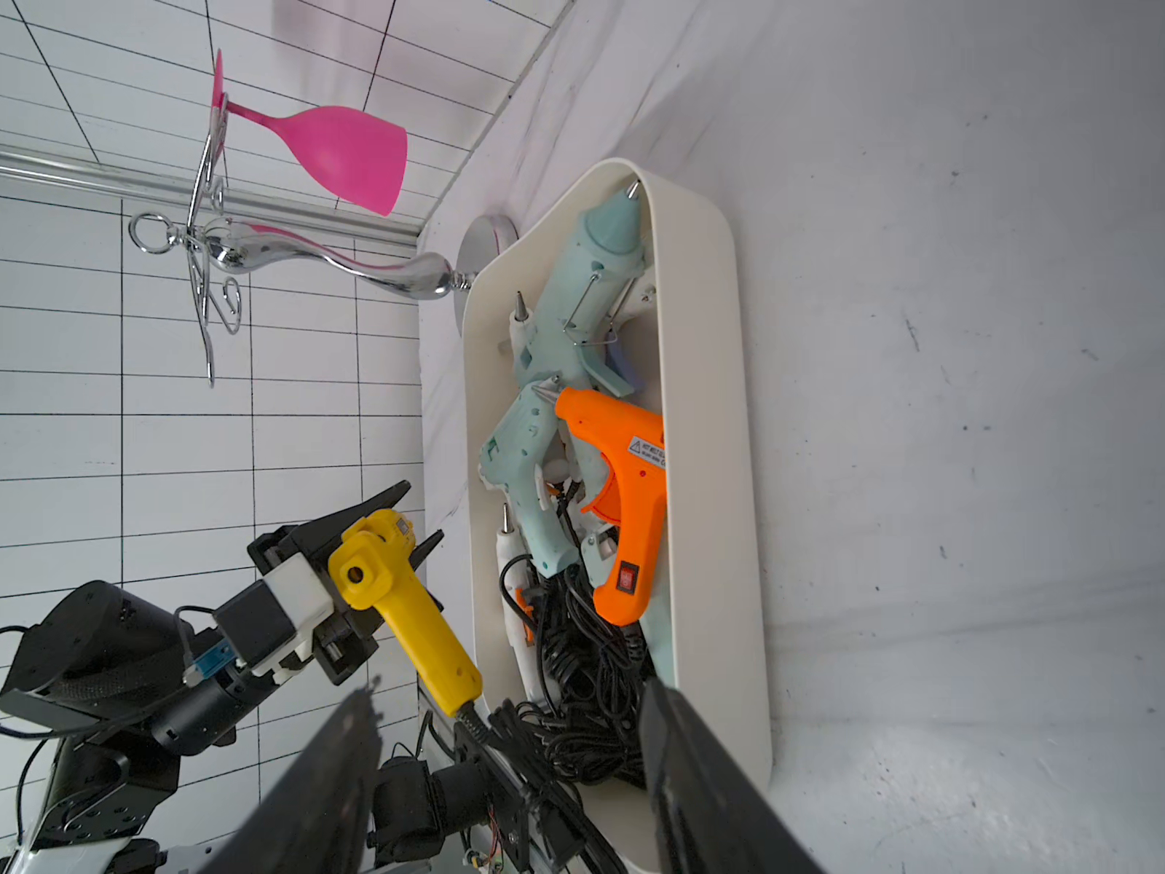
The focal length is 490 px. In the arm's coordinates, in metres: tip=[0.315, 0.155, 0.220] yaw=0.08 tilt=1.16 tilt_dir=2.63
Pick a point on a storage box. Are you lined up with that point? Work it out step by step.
Storage box: at (743, 455)
Going straight down, the gripper lands at: (984, 599)
Offset right in the picture ≈ -0.095 m
Offset up in the picture ≈ 0.055 m
Picture right, in the arm's axes = (cos(yaw), sin(yaw)) = (cos(0.08), sin(0.08)) = (0.997, 0.080)
Picture up, in the arm's axes = (-sin(yaw), cos(yaw)) = (-0.080, 0.997)
Move = offset right × picture right + offset up × picture up = -0.095 × (0.997, 0.080) + 0.055 × (-0.080, 0.997) = (-0.099, 0.047) m
Goal = tip + move = (0.315, 0.155) + (-0.099, 0.047) = (0.216, 0.202) m
Length of the move = √((-0.099)² + 0.047²) = 0.110 m
Lined up (within 0.02 m)? 0.110 ≥ 0.02, so no
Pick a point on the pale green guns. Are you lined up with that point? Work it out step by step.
Pale green guns: at (590, 304)
Going straight down, the gripper lands at: (984, 599)
Offset right in the picture ≈ -0.154 m
Offset up in the picture ≈ 0.142 m
Picture right, in the arm's axes = (cos(yaw), sin(yaw)) = (cos(0.08), sin(0.08)) = (0.997, 0.080)
Picture up, in the arm's axes = (-sin(yaw), cos(yaw)) = (-0.080, 0.997)
Move = offset right × picture right + offset up × picture up = -0.154 × (0.997, 0.080) + 0.142 × (-0.080, 0.997) = (-0.165, 0.129) m
Goal = tip + move = (0.315, 0.155) + (-0.165, 0.129) = (0.150, 0.284) m
Length of the move = √((-0.165)² + 0.129²) = 0.209 m
Lined up (within 0.02 m)? 0.209 ≥ 0.02, so no
